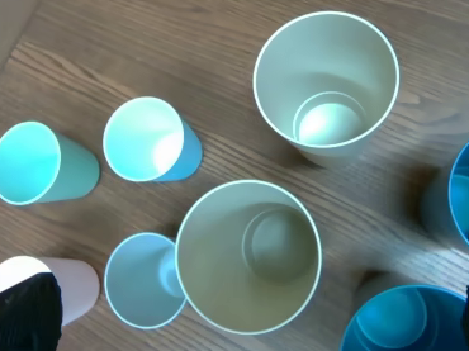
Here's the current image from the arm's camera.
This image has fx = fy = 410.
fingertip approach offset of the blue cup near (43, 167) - 319 mm
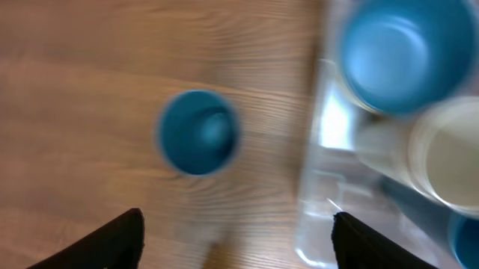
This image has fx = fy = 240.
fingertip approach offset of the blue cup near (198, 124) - 277 mm
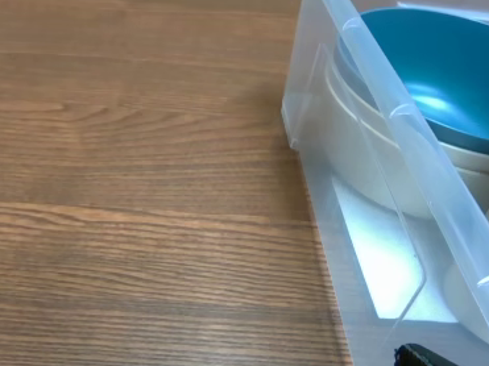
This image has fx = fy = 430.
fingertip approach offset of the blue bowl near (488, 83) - 277 mm
